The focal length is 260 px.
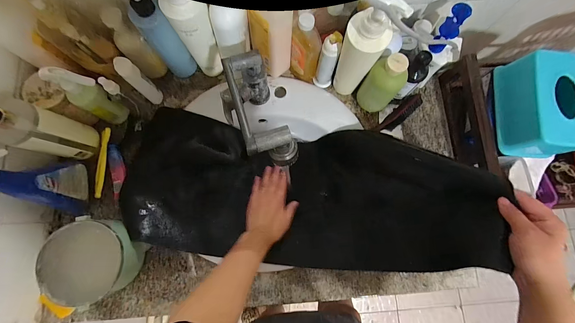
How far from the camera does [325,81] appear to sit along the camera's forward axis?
61.9cm

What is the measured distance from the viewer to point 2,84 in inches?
18.17

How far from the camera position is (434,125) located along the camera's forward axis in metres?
0.632

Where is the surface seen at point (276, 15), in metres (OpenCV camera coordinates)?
(-0.019, -0.251, 0.451)

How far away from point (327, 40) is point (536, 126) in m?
0.417

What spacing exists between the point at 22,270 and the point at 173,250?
0.261 m

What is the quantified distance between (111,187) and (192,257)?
231 mm

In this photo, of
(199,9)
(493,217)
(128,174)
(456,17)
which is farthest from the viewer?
(128,174)

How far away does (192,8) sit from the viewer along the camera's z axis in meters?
0.439

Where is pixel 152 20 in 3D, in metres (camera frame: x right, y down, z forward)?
(-0.245, -0.255, 0.475)

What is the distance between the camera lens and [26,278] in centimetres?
50.1

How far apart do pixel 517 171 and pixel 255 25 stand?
2.134 feet

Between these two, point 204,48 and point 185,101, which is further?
point 185,101

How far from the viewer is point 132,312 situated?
0.541 metres

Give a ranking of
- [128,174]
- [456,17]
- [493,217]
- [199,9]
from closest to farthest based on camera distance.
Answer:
[493,217] < [199,9] < [456,17] < [128,174]

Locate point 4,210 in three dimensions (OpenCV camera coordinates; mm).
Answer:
(-495, 85, 464)

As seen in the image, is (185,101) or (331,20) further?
(185,101)

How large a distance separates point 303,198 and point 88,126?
19.59 inches

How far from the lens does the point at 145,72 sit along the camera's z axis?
0.597m

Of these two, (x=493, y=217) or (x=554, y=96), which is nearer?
(x=493, y=217)

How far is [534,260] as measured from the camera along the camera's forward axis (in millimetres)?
327

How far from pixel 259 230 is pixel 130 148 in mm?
343

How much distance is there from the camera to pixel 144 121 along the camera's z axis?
0.600 meters
